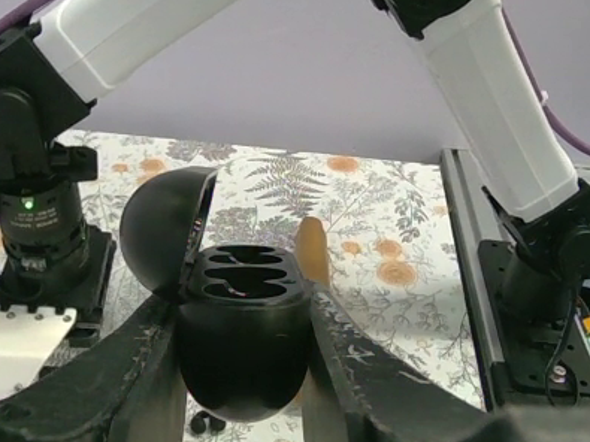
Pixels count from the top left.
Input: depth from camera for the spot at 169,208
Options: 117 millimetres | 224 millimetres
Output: 117 millimetres
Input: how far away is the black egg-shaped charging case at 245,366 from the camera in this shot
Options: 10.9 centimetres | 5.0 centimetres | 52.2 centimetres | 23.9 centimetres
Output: 10.9 centimetres
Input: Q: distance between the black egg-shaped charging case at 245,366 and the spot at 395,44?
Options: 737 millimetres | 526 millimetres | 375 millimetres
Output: 737 millimetres
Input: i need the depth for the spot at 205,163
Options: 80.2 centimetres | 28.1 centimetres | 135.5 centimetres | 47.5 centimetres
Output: 80.2 centimetres
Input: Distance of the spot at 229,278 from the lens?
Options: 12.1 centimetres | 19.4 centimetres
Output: 12.1 centimetres
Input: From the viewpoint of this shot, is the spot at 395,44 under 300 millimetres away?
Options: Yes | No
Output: No
